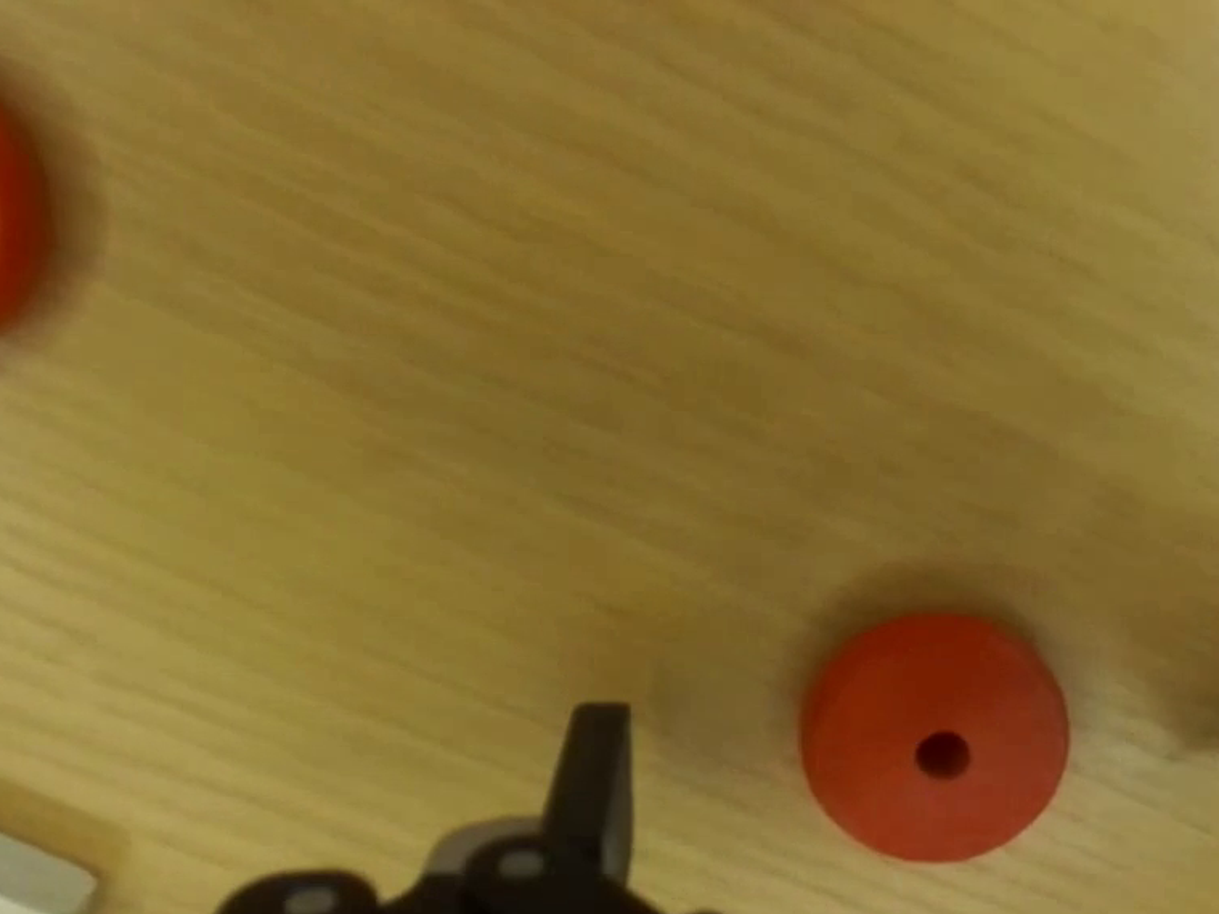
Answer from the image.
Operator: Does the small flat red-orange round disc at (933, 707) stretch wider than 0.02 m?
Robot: yes
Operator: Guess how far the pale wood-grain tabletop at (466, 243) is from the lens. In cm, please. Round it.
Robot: approximately 14 cm
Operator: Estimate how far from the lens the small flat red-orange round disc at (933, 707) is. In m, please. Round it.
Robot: approximately 0.16 m
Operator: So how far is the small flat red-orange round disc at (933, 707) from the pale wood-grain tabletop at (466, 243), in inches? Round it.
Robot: approximately 3 in
